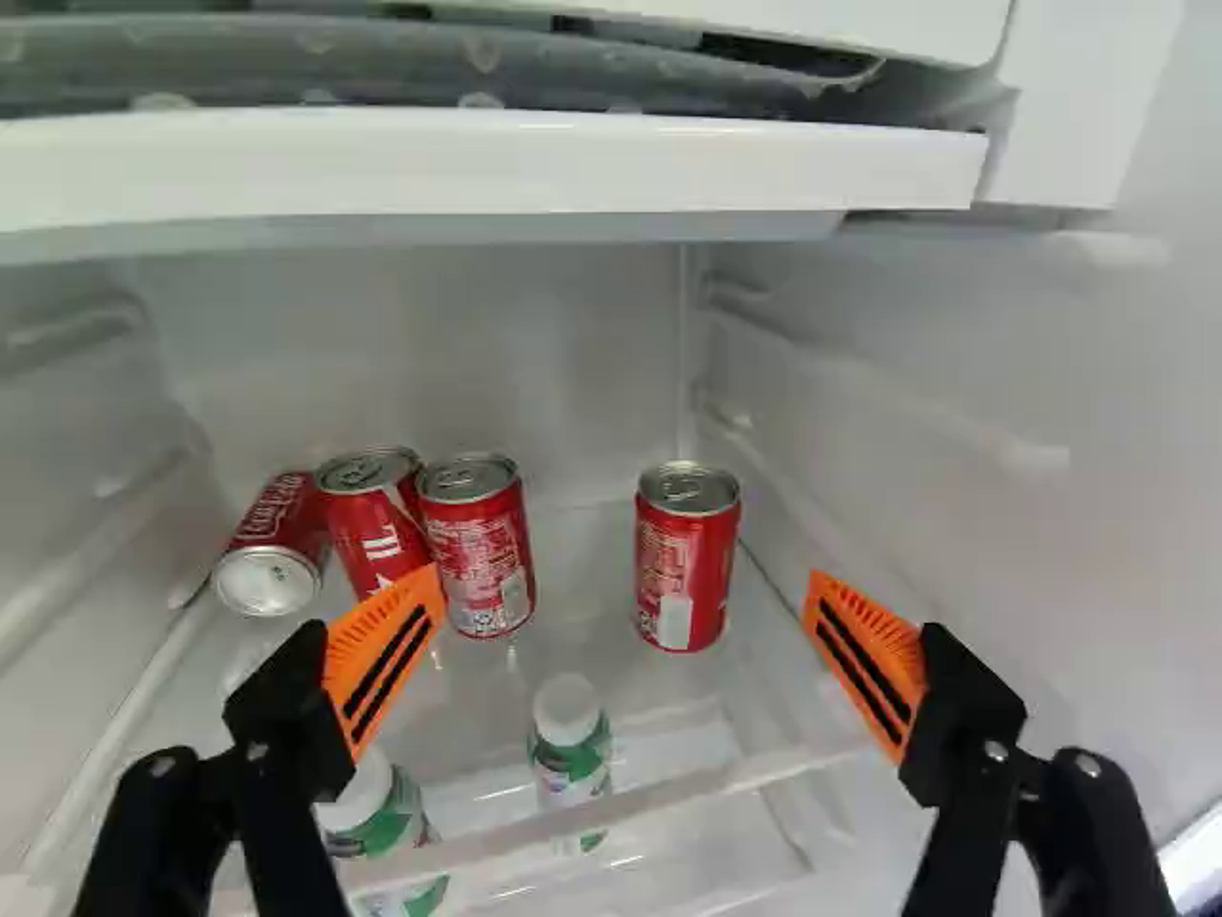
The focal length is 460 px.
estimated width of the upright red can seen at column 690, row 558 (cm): 5.4
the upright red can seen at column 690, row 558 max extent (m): 0.111
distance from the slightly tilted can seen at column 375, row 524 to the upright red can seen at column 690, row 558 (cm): 17.3
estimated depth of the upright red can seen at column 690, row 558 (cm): 24.0
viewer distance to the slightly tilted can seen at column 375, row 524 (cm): 25.1
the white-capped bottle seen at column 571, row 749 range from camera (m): 0.274
